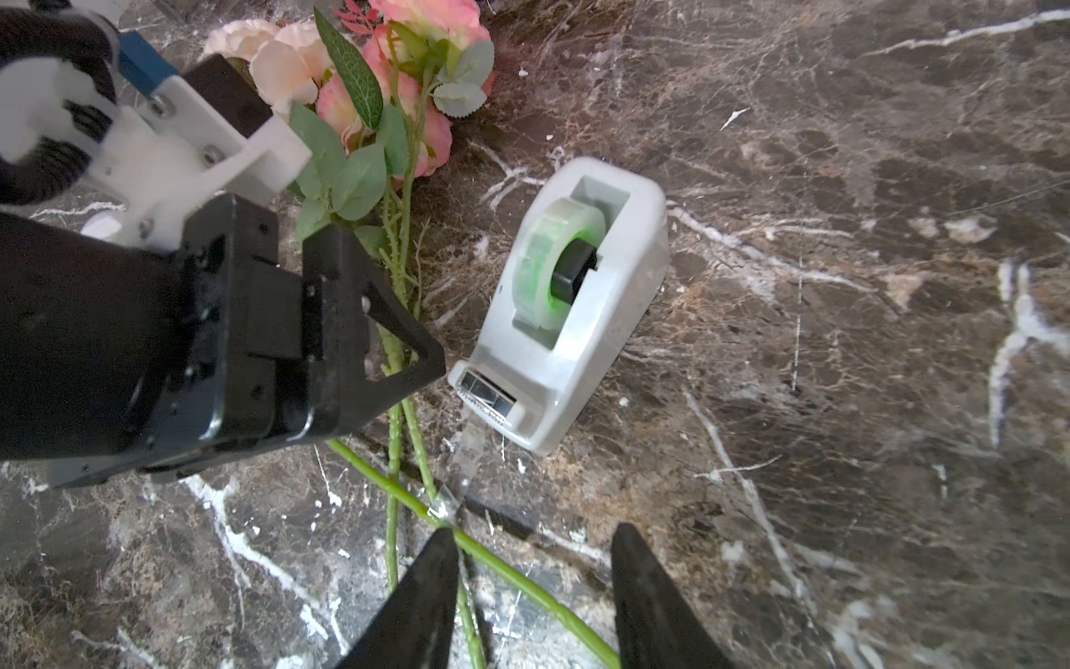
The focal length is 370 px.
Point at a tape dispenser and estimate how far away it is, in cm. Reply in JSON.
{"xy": [579, 300], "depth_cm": 15.0}
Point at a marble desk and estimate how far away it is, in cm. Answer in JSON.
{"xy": [869, 289], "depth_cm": 16.1}
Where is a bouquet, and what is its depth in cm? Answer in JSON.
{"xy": [370, 86], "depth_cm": 19.6}
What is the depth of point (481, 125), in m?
0.248
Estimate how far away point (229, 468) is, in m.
0.226
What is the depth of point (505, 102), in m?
0.248
